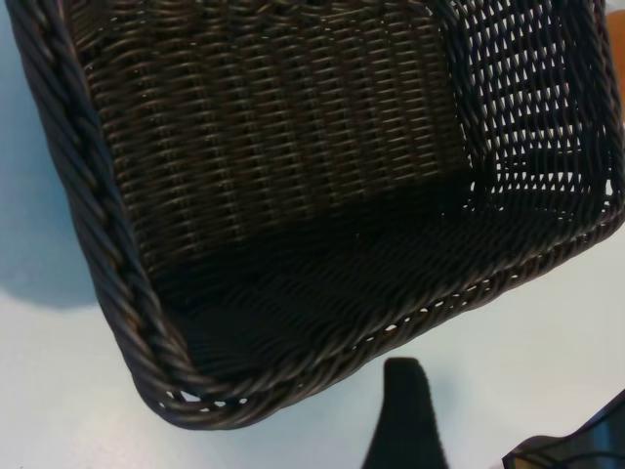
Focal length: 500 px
Of the spot at pixel 97,441 and the spot at pixel 594,364, the lower depth value goes to the spot at pixel 97,441.
Between the spot at pixel 54,387 and the spot at pixel 542,378, the one more in the foreground is the spot at pixel 54,387.
Along the camera's viewing axis, the spot at pixel 128,428 is twenty-three centimetres out.
The segment joining the spot at pixel 269,440 and the spot at pixel 594,364 has a length of thirty-two centimetres.
The spot at pixel 215,438 appears at a camera distance of twenty-five centimetres.
